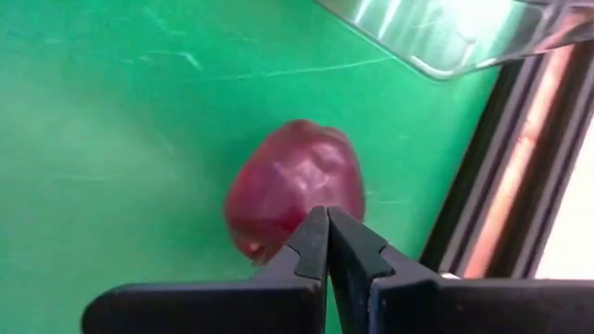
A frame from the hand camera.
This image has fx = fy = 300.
Distance from the end of the fingers to the black rail @ x=530, y=186, please. Roughly is fine. Don't use digits.
Answer: one hundred ninety-one millimetres
